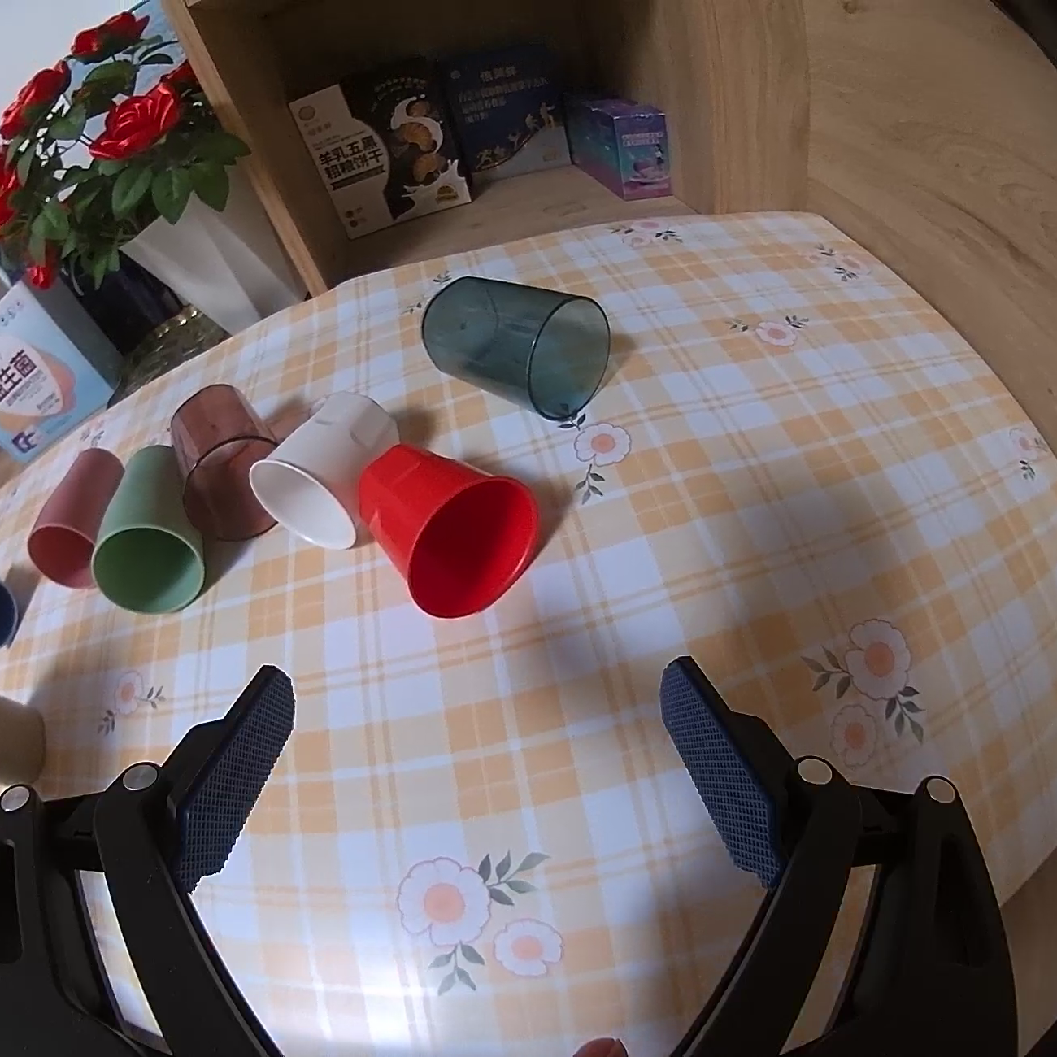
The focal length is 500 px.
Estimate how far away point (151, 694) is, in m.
0.25
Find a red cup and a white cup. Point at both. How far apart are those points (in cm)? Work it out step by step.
Red cup: pixel (460, 530), depth ≈ 23.1 cm
White cup: pixel (319, 464), depth ≈ 22.3 cm
Difference across the image ≈ 7.2 cm
Depth difference = 23.1 − 22.3 = 0.8 cm
Total distance = √(difference across the image² + depth difference²) = √(7.2² + 0.8²) = 7.2 cm
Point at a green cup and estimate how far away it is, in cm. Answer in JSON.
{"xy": [148, 559], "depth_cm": 27.5}
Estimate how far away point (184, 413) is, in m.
0.28
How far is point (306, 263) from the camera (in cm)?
40.0
